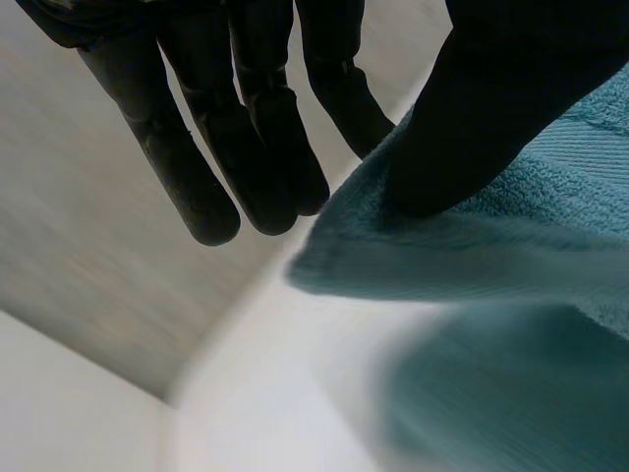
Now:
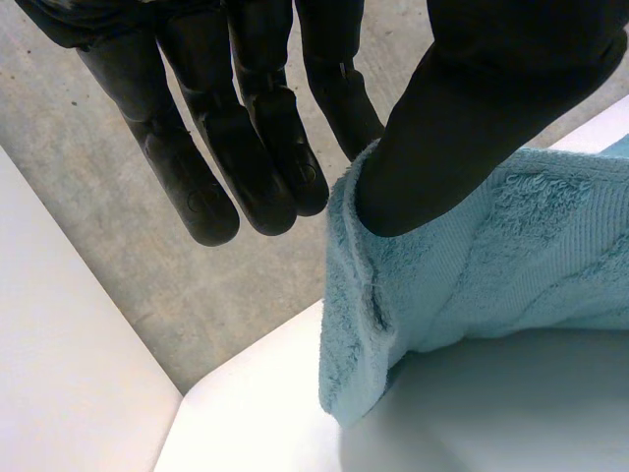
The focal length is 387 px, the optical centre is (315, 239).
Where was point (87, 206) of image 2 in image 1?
out of view
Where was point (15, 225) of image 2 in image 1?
out of view
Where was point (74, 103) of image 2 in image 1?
out of view
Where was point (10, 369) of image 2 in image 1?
out of view
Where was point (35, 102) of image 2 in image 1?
out of view
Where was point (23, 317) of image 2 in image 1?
out of view
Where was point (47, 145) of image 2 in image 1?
out of view
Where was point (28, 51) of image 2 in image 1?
out of view
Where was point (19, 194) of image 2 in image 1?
out of view
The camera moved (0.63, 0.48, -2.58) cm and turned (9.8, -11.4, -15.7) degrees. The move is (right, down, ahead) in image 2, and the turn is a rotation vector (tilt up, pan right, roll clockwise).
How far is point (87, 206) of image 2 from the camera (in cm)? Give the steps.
Match in image 1: out of view, so can't triangulate
Estimated depth ≈ 59.8 cm
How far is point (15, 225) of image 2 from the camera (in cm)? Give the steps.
Match in image 1: out of view, so can't triangulate
Estimated depth ≈ 48.3 cm
